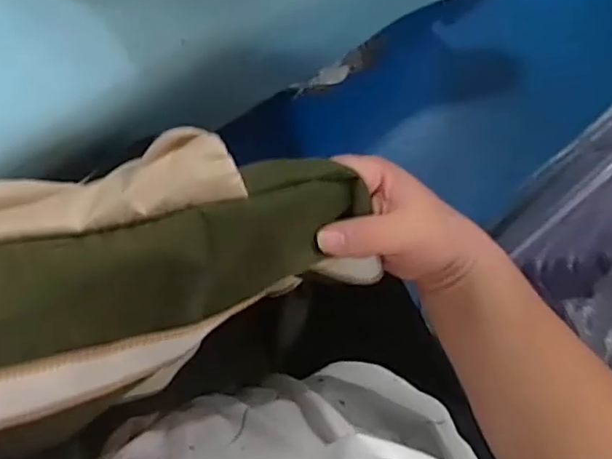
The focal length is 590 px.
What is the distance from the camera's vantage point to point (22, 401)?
306mm

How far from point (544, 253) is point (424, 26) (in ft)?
1.955

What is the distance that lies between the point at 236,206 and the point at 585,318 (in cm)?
61.6

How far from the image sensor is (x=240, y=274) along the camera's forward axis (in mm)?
317

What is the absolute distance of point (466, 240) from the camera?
1.317 ft

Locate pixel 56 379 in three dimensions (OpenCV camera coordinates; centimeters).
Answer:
(-13.6, 8.1, 30.9)

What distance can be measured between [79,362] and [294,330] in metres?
0.300

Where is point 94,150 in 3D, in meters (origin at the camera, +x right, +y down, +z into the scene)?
(-0.170, -0.064, 0.442)

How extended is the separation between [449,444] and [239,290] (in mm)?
290

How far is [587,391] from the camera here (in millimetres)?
400

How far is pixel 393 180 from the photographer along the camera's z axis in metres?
0.380

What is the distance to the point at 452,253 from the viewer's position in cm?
39.3

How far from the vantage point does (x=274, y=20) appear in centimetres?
49.2

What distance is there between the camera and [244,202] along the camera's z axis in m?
0.303

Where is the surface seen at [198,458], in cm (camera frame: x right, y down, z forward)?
(-7.9, 15.7, 42.5)

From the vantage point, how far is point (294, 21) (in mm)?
516
